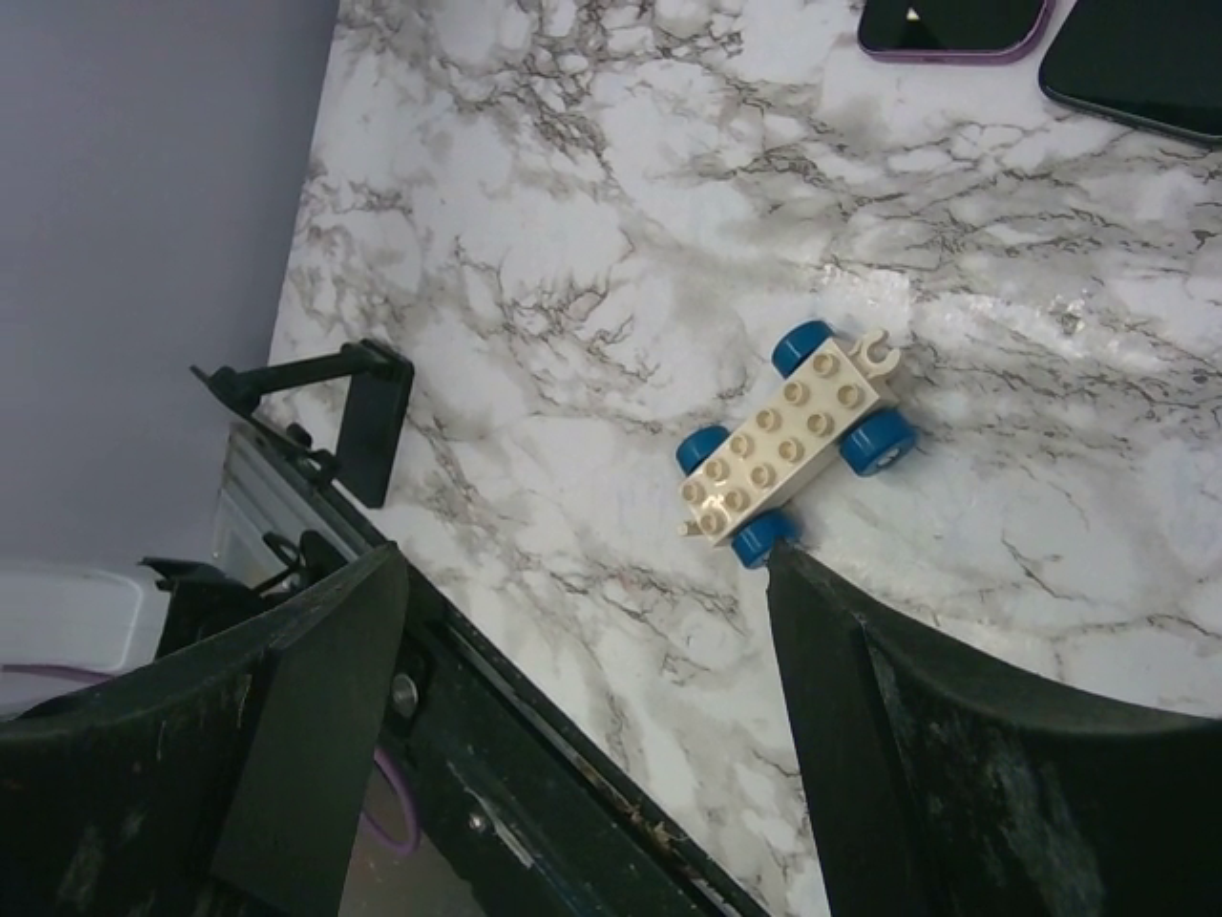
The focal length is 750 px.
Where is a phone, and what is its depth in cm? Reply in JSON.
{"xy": [902, 29], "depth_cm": 28.6}
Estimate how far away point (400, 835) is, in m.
0.527
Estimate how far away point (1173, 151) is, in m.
0.235
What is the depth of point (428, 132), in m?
0.517
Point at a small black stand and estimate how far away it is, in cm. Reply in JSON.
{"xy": [375, 409], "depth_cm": 54.5}
